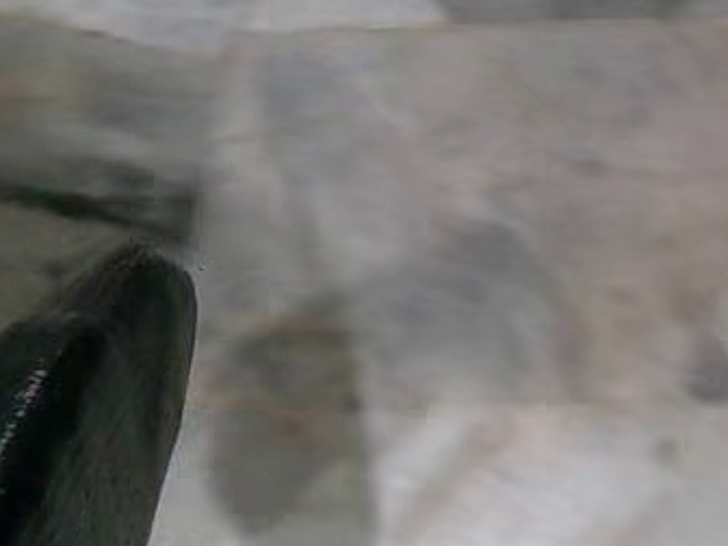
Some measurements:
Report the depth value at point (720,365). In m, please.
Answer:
About 0.707 m from the camera.
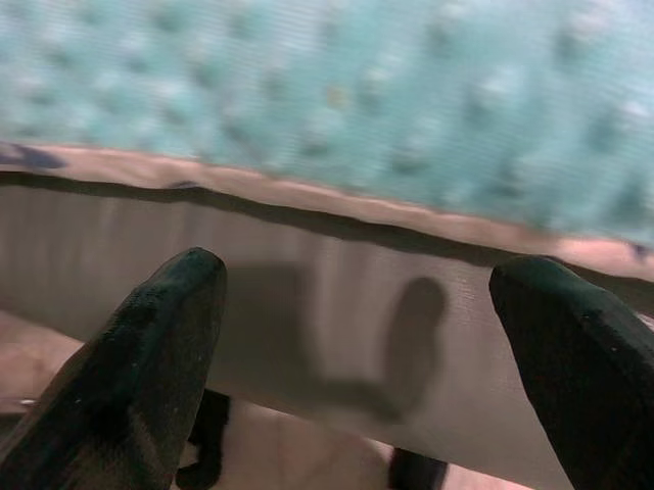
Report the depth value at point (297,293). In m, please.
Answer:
About 0.179 m from the camera.
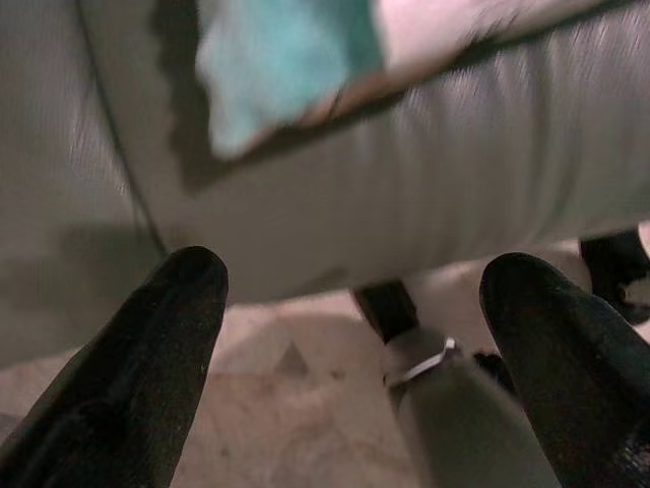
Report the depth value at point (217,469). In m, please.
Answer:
About 0.708 m from the camera.
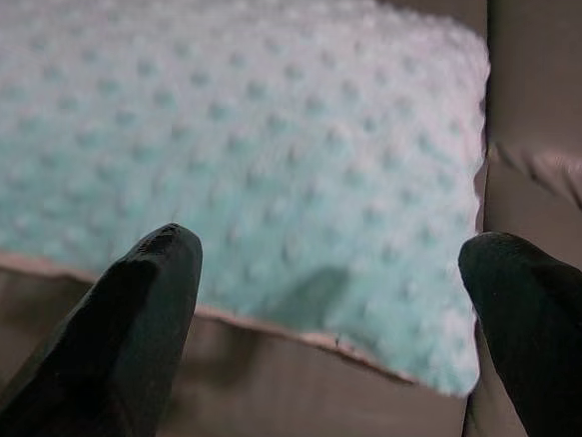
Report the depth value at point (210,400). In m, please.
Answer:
About 0.277 m from the camera.
